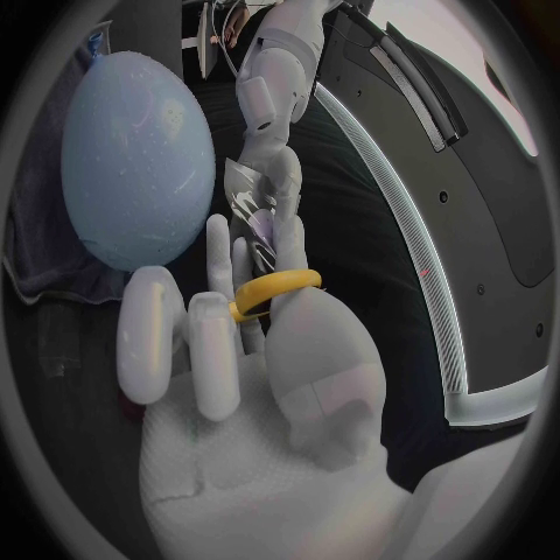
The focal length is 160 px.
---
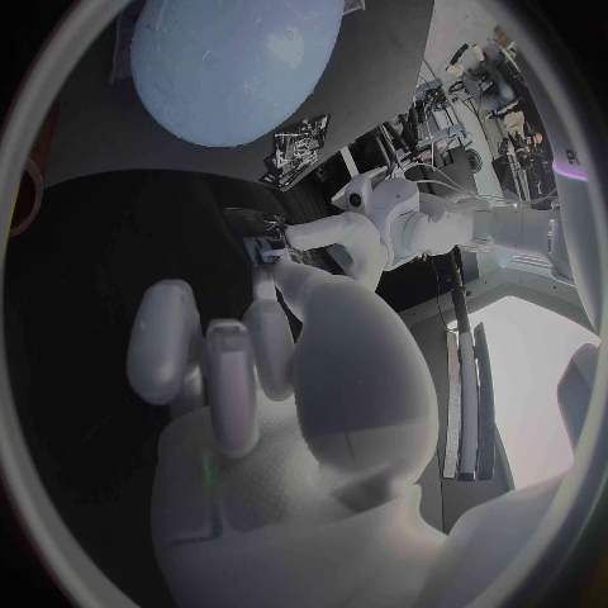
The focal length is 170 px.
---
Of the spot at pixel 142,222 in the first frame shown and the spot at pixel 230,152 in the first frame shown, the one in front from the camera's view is the spot at pixel 142,222 in the first frame shown.
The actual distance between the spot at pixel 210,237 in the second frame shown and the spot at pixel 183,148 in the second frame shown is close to 507mm.
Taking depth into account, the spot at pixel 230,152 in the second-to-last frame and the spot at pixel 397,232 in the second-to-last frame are 1504mm apart.
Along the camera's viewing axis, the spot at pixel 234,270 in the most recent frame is 794mm out.
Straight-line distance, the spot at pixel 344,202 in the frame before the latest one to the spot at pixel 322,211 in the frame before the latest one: 253mm.
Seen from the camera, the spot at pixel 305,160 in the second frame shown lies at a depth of 520mm.
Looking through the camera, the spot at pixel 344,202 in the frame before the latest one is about 1089mm away.
